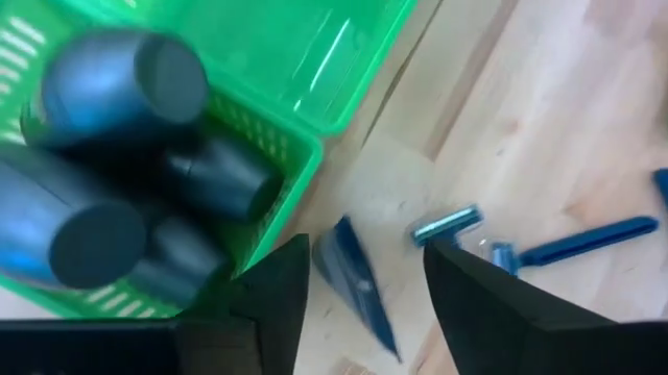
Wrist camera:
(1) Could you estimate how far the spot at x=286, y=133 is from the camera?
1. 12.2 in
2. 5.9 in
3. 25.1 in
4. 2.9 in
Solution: 2
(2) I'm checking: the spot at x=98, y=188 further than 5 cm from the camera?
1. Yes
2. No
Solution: 1
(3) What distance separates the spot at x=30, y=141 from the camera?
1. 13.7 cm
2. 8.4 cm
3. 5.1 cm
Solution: 1
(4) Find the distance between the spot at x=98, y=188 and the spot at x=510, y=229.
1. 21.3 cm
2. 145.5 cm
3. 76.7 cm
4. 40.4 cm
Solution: 1
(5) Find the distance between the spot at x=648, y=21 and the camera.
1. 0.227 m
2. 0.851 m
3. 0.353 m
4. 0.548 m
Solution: 1
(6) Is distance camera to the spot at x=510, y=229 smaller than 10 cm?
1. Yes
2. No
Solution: 2
